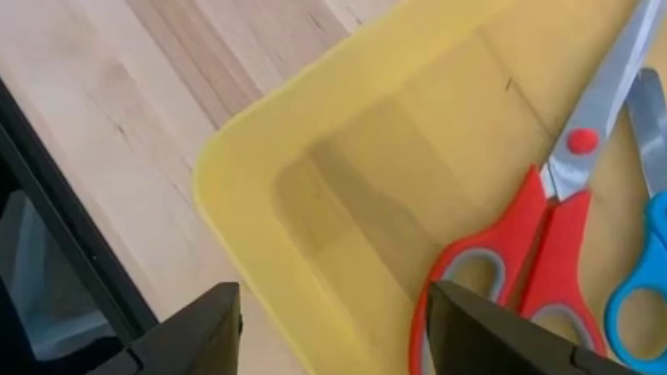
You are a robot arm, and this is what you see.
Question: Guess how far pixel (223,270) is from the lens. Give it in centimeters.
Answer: 22.6

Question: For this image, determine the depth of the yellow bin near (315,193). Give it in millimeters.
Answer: 220

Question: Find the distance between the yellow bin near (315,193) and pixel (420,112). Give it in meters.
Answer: 0.054

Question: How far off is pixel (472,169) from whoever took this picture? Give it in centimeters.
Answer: 21.3

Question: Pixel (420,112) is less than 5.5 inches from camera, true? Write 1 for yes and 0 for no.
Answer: 0

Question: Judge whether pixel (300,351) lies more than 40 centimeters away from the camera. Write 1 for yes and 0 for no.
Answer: 0

